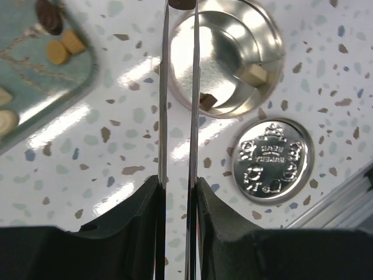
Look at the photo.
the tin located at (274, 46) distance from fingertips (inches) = 8.4
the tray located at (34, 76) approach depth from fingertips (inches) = 6.1
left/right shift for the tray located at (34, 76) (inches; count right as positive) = -6.8
